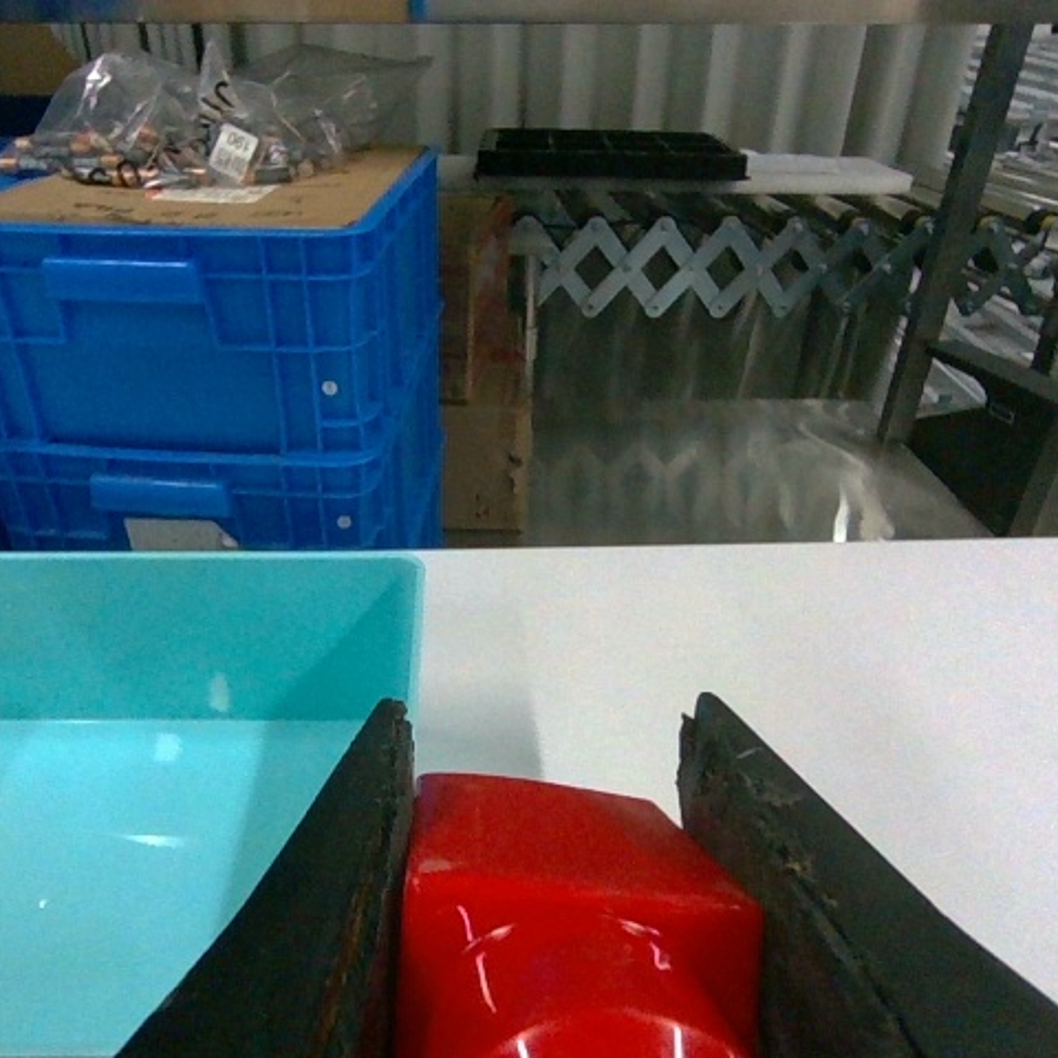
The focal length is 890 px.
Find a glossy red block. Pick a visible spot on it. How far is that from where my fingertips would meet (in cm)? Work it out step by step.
Where the fingertips would meet: at (538, 751), depth ≈ 10.1 cm
Glossy red block: at (571, 926), depth ≈ 7.6 cm
Ahead = object depth - fingertip depth = 7.6 - 10.1 = -2.5 cm
Right of the fingertips ≈ 0.1 cm
Down from the fingertips ≈ 0.9 cm
Total distance = sqrt(ahead^2 + right^2 + down^2) = sqrt((-2.5)^2 + 0.1^2 + 0.9^2) = 2.7 cm
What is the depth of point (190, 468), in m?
0.650
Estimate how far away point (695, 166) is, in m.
1.522
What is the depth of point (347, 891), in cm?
6.9
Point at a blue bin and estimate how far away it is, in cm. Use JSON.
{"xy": [142, 717], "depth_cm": 46.7}
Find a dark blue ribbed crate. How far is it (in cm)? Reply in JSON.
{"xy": [175, 340], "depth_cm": 60.7}
